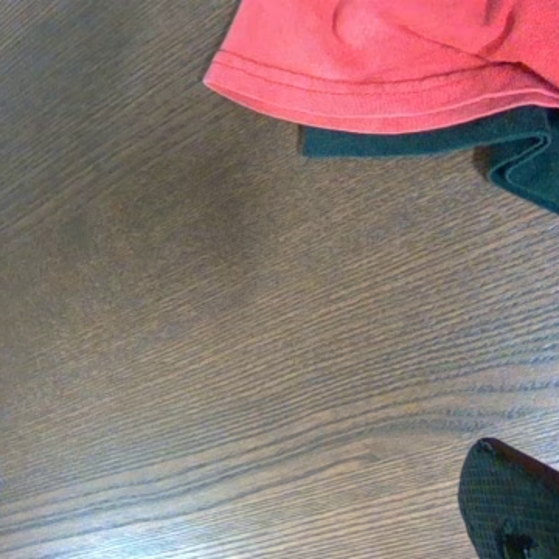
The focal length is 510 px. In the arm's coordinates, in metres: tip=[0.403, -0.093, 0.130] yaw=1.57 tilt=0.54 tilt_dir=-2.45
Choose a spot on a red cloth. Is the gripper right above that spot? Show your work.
Red cloth: at (395, 67)
Going straight down, the gripper lands at: (339, 351)
Gap right in the picture ~ 0.022 m
Gap up in the picture ~ 0.120 m
Picture right, in the arm's axes = (cos(yaw), sin(yaw)) = (cos(1.57), sin(1.57)) = (0.001, 1.000)
Picture up, in the arm's axes = (-sin(yaw), cos(yaw)) = (-1.000, 0.001)
Move = gap right * picture right + gap up * picture up = 0.022 * (0.001, 1.000) + 0.120 * (-1.000, 0.001) = (-0.120, 0.022) m
Target = tip + move = (0.403, -0.093) + (-0.120, 0.022) = (0.283, -0.071) m
Distance to move = sqrt((-0.120)**2 + 0.022**2) = 0.122 m
Lined up (within 0.02 m)? 0.122 >= 0.02, so no
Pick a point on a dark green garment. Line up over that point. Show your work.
Dark green garment: at (558, 163)
Going straight down, the gripper lands at: (339, 351)
Gap right in the picture ~ 0.081 m
Gap up in the picture ~ 0.077 m
Picture right, in the arm's axes = (cos(yaw), sin(yaw)) = (cos(1.57), sin(1.57)) = (0.001, 1.000)
Picture up, in the arm's axes = (-sin(yaw), cos(yaw)) = (-1.000, 0.001)
Move = gap right * picture right + gap up * picture up = 0.081 * (0.001, 1.000) + 0.077 * (-1.000, 0.001) = (-0.077, 0.081) m
Target = tip + move = (0.403, -0.093) + (-0.077, 0.081) = (0.326, -0.012) m
Distance to move = sqrt((-0.077)**2 + 0.081**2) = 0.112 m
Lined up already (within 0.02 m)? 0.112 >= 0.02, so no
